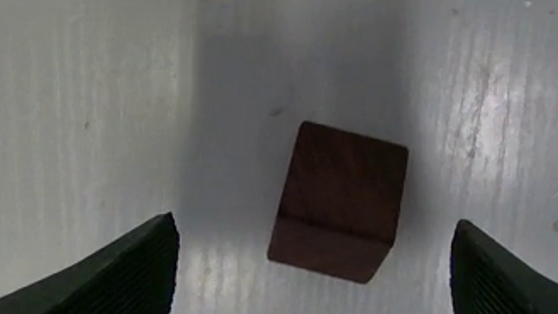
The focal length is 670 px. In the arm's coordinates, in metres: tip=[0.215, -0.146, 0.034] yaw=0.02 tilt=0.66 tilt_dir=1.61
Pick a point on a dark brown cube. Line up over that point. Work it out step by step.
Dark brown cube: pixel (336, 219)
Spot straight below the gripper: (316, 206)
Error right in the picture ≈ 0.005 m
Error up in the picture ≈ -0.003 m
Picture right, in the arm's axes = (cos(yaw), sin(yaw)) = (cos(0.02), sin(0.02)) = (1.000, 0.020)
Picture up, in the arm's axes = (-sin(yaw), cos(yaw)) = (-0.020, 1.000)
Move = error right × picture right + error up × picture up = 0.005 × (1.000, 0.020) + (-0.003) × (-0.020, 1.000) = (0.005, -0.003) m
Target = tip + move = (0.215, -0.146) + (0.005, -0.003) = (0.220, -0.149) m
Distance to move = √(0.005² + (-0.003)²) = 0.006 m
Lined up to begin with (within 0.02 m)? 0.006 < 0.02, so yes
